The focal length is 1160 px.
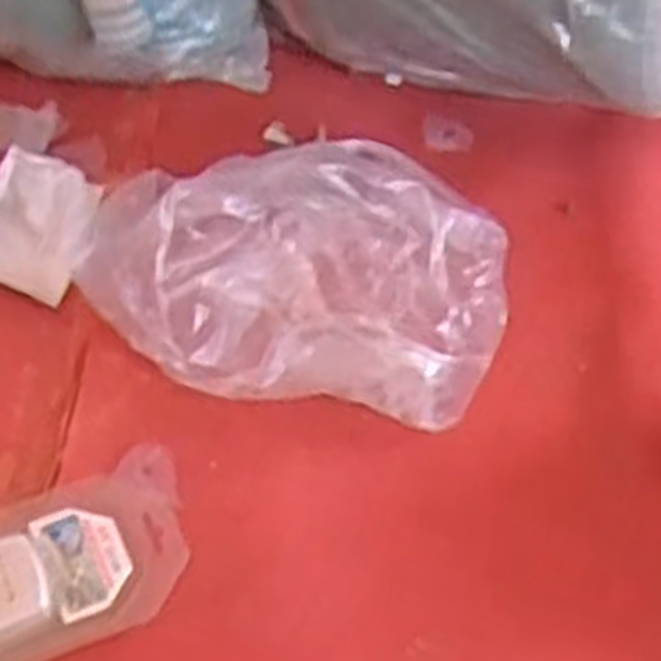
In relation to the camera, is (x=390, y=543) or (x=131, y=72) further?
(x=131, y=72)

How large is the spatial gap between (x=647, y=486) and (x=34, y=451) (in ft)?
1.273

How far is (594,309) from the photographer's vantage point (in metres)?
0.812

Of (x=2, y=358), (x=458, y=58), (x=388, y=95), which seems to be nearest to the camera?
(x=2, y=358)

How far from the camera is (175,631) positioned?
2.065 ft

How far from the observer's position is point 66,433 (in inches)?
28.95

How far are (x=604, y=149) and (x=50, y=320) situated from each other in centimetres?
44.4

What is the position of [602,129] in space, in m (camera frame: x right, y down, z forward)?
(0.212, -0.155, 0.916)

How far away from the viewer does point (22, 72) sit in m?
0.952

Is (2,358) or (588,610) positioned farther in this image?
(2,358)

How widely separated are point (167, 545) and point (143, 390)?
0.136 m

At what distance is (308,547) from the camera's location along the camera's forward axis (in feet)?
2.160

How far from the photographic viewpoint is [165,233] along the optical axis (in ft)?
2.392

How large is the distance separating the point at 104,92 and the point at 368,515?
1.463 ft

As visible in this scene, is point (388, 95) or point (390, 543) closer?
point (390, 543)

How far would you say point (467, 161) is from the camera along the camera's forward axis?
36.78 inches

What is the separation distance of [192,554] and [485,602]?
169 millimetres

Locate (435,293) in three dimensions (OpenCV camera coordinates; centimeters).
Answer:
(6.7, -2.3, 75.0)

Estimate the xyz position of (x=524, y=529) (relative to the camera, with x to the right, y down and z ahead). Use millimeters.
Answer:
(116, 119, 685)

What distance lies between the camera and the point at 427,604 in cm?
64.2

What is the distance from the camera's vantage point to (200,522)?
2.204 ft

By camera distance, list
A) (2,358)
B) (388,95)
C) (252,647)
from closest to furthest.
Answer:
(252,647) → (2,358) → (388,95)

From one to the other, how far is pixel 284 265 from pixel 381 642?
10.47 inches
